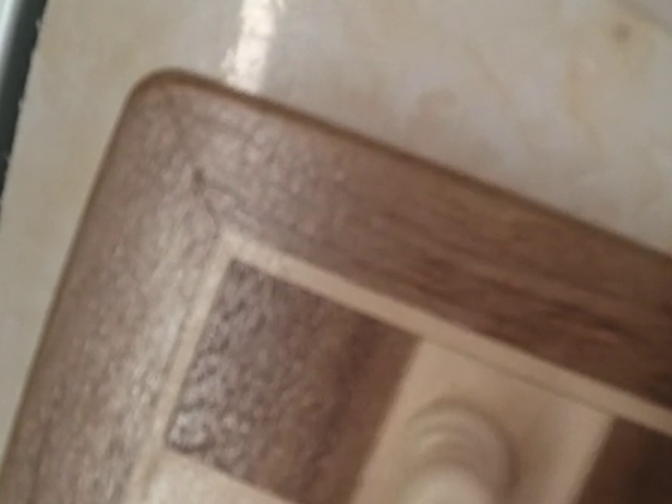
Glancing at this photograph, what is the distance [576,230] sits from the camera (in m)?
0.104

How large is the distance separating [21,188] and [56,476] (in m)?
0.057

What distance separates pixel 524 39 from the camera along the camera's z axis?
12.8cm

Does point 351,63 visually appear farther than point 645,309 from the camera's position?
Yes

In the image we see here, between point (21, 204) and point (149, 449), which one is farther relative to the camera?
point (21, 204)

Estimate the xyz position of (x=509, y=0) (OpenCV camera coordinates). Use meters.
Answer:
(0.030, -0.044, 0.128)

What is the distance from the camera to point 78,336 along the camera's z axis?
11.5 centimetres

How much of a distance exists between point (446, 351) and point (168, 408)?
4.3 cm

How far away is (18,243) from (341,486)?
3.13 inches

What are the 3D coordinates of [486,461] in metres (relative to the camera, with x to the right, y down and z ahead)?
(0.021, 0.029, 0.102)

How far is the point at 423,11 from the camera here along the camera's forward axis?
0.130 m

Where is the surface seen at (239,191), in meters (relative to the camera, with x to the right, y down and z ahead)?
(-0.014, -0.009, 0.111)

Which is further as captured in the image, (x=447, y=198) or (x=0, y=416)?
(x=0, y=416)

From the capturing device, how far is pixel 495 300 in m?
0.105

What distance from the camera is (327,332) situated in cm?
10.9

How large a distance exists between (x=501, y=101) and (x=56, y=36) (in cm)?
8.5

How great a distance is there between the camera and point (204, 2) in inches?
5.37

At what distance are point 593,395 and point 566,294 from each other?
0.015 metres

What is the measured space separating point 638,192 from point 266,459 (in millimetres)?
76

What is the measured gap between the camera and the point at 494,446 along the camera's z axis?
10.3 centimetres

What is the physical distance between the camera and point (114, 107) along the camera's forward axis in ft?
0.457
